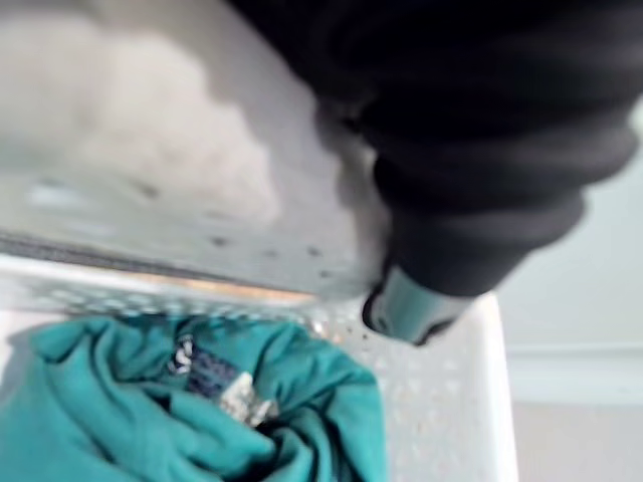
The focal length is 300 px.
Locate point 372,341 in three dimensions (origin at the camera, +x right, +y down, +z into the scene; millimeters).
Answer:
(22, 47, 151)

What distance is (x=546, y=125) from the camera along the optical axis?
0.041m

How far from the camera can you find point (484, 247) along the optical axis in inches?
2.19

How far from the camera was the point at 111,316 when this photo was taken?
0.130 meters

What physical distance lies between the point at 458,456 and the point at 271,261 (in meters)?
0.114

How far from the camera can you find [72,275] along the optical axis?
0.202ft

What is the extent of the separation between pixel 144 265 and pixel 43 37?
0.046 meters

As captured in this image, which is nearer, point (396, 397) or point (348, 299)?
point (348, 299)

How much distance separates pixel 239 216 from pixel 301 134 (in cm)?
1.9

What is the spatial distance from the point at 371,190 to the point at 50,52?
55 mm

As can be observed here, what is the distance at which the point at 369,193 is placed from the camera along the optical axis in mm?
70

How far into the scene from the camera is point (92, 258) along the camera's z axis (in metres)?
0.061

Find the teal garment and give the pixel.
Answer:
(152, 401)

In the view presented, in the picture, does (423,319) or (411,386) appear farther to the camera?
(411,386)

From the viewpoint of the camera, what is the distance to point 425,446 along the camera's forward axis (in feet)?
0.439

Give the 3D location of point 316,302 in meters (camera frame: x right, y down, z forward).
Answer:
(-0.004, 0.018, 0.100)

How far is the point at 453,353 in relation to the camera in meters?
0.137
